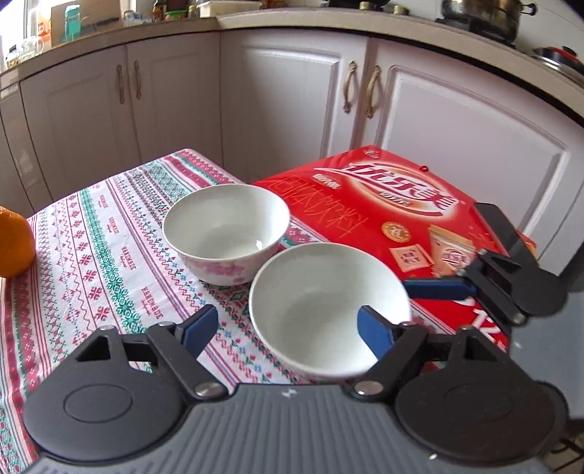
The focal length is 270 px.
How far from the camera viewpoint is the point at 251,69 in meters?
0.800

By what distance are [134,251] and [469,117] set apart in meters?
0.653

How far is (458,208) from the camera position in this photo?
405 millimetres

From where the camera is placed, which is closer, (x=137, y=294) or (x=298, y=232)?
(x=137, y=294)

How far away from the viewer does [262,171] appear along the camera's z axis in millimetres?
1044

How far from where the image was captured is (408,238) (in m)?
0.333

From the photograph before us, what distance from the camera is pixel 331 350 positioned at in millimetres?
197

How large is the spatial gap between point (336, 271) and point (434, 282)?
0.080m

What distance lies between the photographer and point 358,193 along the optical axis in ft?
1.296

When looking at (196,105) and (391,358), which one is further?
(196,105)

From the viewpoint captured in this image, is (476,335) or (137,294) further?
(137,294)

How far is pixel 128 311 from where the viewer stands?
8.29 inches

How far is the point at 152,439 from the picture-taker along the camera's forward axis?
1.48 inches

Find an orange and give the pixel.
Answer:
(11, 240)

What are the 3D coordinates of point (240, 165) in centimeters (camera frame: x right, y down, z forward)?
(-21.1, -34.7, 113.1)

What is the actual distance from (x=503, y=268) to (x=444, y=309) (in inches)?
4.66

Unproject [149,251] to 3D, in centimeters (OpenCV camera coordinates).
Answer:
(-15.1, 0.6, 26.6)

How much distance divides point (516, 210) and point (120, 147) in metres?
1.209
